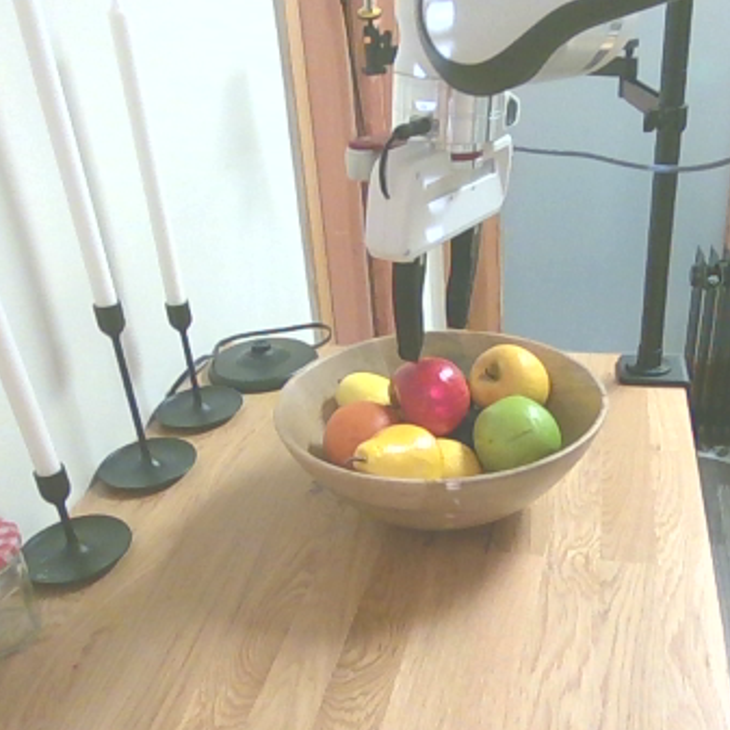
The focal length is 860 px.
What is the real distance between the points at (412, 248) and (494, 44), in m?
0.172
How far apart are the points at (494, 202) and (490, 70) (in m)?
0.252
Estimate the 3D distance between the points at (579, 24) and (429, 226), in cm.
20.5
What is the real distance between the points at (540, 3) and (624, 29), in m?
0.126
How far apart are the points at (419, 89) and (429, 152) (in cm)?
4.7
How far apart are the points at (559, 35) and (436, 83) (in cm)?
15.1
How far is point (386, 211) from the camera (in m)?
0.623
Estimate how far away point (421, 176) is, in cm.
62.5
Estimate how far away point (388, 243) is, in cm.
63.1
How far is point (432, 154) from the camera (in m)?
0.634
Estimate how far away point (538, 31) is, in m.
0.491
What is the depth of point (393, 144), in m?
0.610
